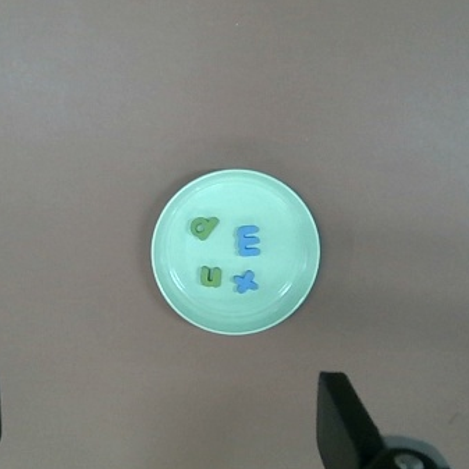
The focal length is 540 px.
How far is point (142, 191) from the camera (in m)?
0.660
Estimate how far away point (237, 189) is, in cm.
65.6
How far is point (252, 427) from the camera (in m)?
0.692
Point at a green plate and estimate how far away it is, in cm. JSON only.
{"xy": [235, 247], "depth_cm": 66.3}
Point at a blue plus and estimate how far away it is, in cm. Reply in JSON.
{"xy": [245, 281], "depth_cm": 66.2}
